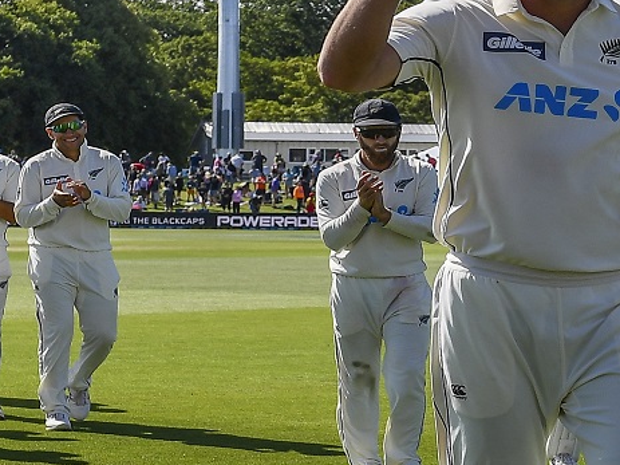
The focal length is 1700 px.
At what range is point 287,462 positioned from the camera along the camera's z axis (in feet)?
35.0

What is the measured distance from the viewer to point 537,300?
4.81 m

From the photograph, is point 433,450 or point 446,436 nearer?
point 446,436

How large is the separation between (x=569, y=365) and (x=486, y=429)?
1.00ft

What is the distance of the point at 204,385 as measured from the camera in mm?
15129

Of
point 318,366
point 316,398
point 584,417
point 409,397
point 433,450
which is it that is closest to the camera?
point 584,417

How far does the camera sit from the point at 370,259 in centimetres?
977

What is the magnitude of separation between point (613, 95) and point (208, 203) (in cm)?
5959

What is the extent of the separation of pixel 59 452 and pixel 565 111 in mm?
6972

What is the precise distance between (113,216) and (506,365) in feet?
25.0

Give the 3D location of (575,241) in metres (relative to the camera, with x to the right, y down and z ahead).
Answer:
(0.74, 0.03, 4.80)

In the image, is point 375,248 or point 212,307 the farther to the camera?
point 212,307

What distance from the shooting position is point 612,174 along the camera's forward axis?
191 inches

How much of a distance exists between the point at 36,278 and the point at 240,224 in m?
45.6

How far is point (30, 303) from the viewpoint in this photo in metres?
25.0

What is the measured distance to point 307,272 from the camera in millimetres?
33261

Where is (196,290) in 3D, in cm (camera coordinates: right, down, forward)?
(-187, 95, 2794)

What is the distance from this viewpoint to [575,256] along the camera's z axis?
4797 mm

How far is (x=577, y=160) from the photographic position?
15.7 ft

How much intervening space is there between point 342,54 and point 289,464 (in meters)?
6.38

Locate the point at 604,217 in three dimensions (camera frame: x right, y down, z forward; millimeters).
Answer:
(829, -42, 4835)

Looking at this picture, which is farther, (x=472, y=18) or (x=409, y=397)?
(x=409, y=397)

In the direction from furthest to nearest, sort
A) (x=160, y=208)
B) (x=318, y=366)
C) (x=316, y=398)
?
(x=160, y=208), (x=318, y=366), (x=316, y=398)
